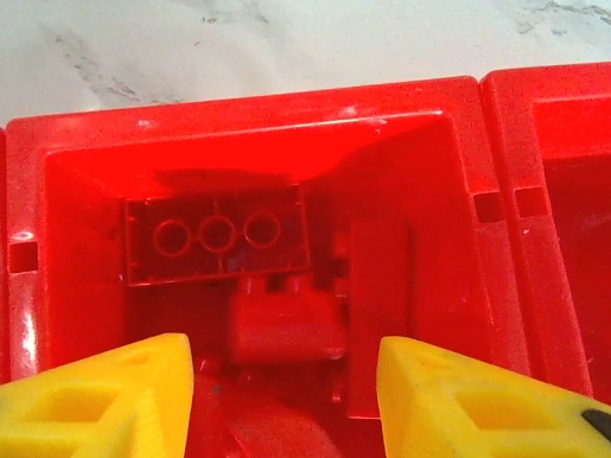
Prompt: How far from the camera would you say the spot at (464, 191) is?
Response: About 0.117 m

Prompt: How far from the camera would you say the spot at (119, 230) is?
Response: About 0.155 m

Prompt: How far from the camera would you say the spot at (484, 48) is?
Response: About 0.206 m

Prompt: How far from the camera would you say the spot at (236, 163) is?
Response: About 0.135 m

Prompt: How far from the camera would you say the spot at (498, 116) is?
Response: About 0.117 m

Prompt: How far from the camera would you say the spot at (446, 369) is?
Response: About 0.078 m

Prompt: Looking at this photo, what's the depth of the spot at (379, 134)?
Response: About 0.125 m

